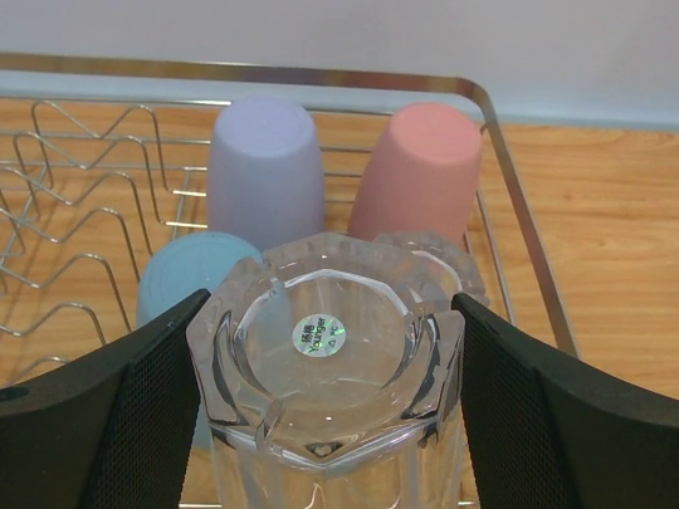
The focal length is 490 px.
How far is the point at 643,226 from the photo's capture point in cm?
41.9

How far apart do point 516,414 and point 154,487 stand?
0.076 m

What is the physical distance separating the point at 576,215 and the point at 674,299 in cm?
9.8

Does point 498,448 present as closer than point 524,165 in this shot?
Yes

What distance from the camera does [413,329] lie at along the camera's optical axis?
121 millimetres

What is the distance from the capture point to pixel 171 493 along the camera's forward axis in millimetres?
111

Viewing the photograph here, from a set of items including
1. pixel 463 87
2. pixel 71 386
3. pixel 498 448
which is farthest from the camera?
pixel 463 87

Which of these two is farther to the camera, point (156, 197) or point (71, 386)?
point (156, 197)

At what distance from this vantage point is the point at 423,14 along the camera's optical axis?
0.428 metres

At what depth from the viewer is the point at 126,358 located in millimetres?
93

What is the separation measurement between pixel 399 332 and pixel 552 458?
0.046 meters

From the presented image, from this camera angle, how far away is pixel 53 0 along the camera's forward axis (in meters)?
0.411

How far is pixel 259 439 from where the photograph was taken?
10.9 cm

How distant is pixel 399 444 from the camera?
11.0 centimetres

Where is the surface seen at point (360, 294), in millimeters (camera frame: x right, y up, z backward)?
(5, -10, -127)

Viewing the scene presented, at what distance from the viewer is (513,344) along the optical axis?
0.353 ft

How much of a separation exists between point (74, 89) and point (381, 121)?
0.305 metres

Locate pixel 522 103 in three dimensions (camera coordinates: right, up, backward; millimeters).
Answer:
(191, 157, -507)

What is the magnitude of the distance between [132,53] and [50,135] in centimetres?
10.7

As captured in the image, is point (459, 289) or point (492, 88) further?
point (492, 88)

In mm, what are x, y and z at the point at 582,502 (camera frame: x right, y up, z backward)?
(37, -38, -75)

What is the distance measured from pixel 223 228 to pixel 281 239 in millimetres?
33

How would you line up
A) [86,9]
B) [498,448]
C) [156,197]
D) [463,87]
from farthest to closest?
[86,9], [156,197], [463,87], [498,448]
